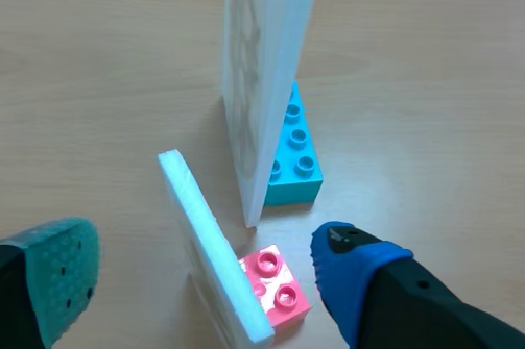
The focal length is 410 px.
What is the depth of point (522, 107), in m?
0.26
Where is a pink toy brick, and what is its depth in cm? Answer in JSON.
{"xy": [284, 301], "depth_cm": 17.6}
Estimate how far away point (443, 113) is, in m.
0.25
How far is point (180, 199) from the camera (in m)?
0.11
